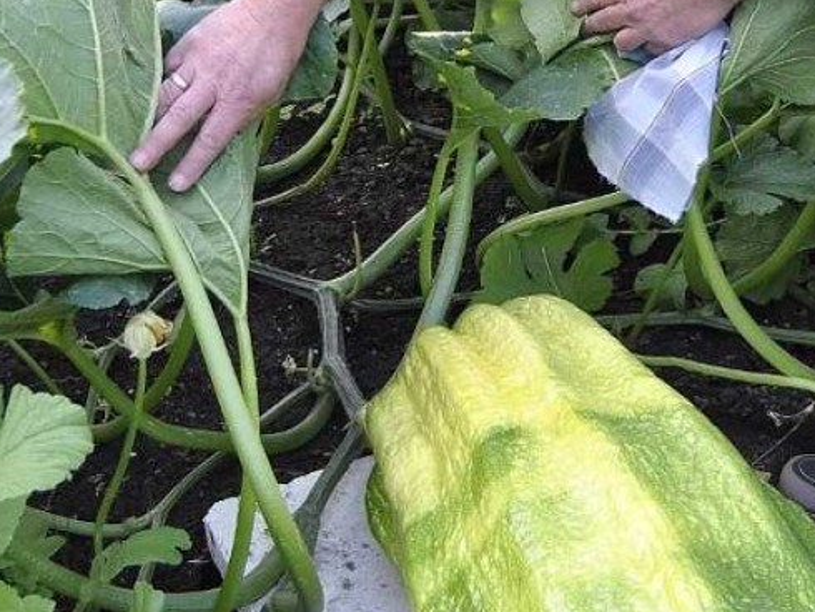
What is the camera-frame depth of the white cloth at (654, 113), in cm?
207.4
